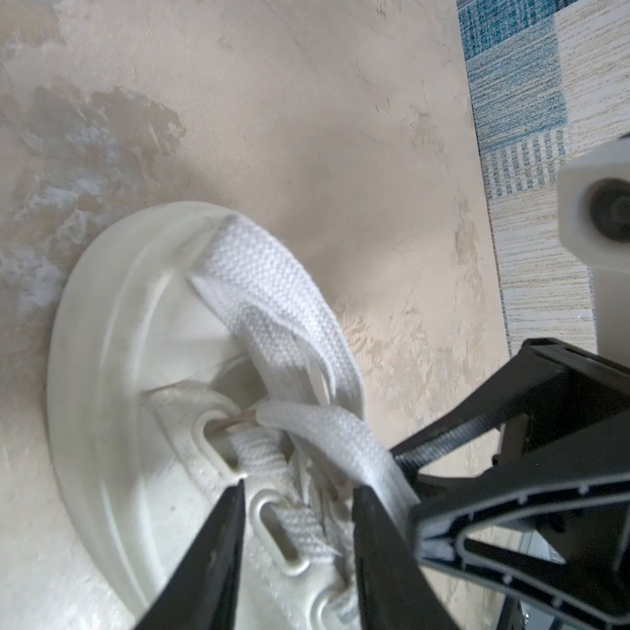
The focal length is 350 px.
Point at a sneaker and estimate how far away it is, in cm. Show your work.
Pixel: (205, 388)
Edges: (65, 502), (358, 370)
Size in the image = √((358 − 65)² + (502 − 370)²) = 321 px
Physical size ≈ 10.4 cm
Distance = focal length × physical size ÷ size in the image = 350 × 10.4 ÷ 321 = 11.3 cm
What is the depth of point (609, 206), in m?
0.104
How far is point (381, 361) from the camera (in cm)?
27.4
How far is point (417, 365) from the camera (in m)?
0.317
